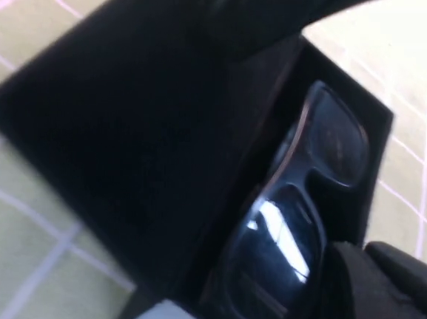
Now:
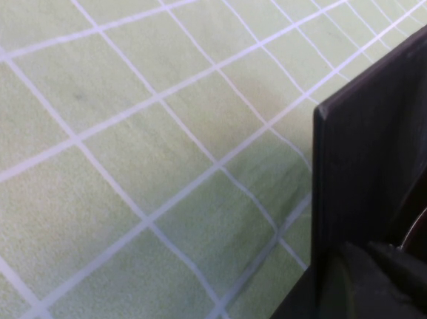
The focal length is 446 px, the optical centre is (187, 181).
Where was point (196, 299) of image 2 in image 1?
[33, 239]
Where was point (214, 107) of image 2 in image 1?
[40, 29]
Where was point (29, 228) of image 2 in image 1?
out of view
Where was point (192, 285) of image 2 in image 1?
[27, 226]
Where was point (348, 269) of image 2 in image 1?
on the gripper
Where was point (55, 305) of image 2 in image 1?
out of view
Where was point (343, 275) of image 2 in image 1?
on the gripper
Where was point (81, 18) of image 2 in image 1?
out of view
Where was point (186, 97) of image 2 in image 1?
[3, 24]
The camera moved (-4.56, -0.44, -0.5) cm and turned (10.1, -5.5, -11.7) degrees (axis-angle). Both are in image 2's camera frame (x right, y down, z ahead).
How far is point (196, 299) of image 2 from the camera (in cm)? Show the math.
Match in image 1: (33, 239)
Lens distortion: small
Without the rotation = (33, 239) rotated by (-10.1, 5.5, 11.7) degrees = (59, 289)
Shift in x = 59 − 196 = -137 px
Pixels from centre = 59 − 187 = -128 px
Depth = (focal length × move right − pixels from centre × move ahead) / shift = (446 × (-4.56) − (-128) × (-0.5)) / (-137) = (-2033.76 − 64) / (-137) = -2097.76 / (-137) = 15.3 cm
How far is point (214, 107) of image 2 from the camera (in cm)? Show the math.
Match in image 1: (40, 29)
Lens distortion: small
Without the rotation = (40, 29) rotated by (-10.1, 5.5, 11.7) degrees = (115, 94)
Shift in x = 115 − 214 = -99 px
Pixels from centre = 115 − 187 = -72 px
Depth = (focal length × move right − pixels from centre × move ahead) / shift = (446 × (-4.56) − (-72) × (-0.5)) / (-99) = (-2033.76 − 36) / (-99) = -2069.76 / (-99) = 20.9 cm
